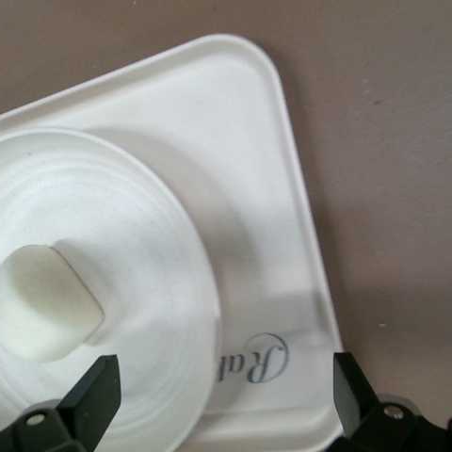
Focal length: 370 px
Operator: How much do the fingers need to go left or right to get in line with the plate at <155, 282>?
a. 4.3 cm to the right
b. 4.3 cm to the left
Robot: b
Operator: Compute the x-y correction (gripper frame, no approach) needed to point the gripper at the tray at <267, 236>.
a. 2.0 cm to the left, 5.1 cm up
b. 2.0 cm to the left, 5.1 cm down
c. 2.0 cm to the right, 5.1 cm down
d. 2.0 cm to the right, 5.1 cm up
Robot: d
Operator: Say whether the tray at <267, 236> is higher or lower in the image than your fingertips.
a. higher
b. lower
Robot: a
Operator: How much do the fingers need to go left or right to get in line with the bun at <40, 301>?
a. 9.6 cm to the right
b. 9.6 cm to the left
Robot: b
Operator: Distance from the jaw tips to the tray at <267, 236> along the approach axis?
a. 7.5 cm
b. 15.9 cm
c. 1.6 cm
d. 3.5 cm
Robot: d
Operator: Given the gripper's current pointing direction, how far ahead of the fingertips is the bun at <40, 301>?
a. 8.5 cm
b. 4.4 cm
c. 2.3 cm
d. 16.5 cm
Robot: c
